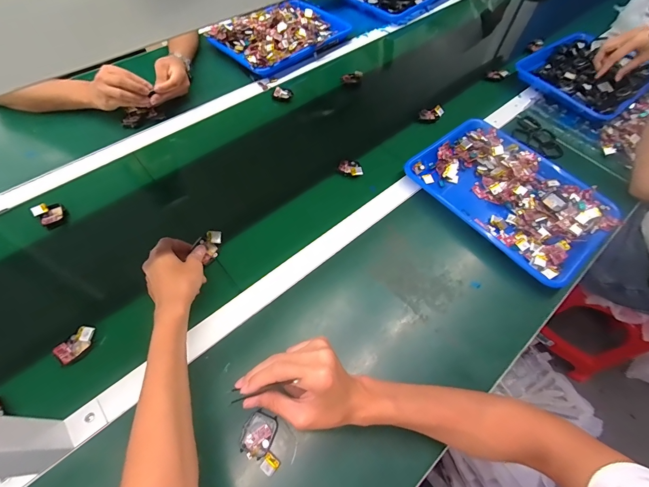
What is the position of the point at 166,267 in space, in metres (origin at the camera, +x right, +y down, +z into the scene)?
(-0.206, 0.031, 0.417)

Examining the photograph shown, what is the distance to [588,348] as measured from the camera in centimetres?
128.2

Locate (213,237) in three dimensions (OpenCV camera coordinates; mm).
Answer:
(-179, -10, 517)

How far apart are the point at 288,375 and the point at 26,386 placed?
0.602 m

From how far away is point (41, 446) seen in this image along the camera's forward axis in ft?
1.131

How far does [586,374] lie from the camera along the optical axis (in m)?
1.057

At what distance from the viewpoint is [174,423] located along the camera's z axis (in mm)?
318

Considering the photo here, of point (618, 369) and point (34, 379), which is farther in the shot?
point (618, 369)

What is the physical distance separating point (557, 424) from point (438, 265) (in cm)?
25.2

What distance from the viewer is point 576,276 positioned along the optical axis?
1.654 feet

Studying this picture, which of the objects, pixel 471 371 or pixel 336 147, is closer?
pixel 471 371

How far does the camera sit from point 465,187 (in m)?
0.617

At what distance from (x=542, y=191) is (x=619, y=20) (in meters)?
0.775

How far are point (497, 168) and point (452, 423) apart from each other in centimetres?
47.2

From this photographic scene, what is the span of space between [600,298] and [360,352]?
0.810 m

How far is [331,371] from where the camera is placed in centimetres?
33.1

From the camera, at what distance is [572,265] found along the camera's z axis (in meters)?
0.514

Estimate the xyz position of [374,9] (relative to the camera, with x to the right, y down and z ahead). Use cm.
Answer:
(15.1, -70.1, 95.9)

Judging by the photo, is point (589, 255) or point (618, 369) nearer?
point (589, 255)

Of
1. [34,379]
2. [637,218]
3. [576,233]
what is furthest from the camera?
[637,218]

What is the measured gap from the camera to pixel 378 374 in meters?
0.443

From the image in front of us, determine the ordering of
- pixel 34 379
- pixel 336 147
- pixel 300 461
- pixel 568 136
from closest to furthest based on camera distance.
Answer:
pixel 300 461, pixel 34 379, pixel 568 136, pixel 336 147

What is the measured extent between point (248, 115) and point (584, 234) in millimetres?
729
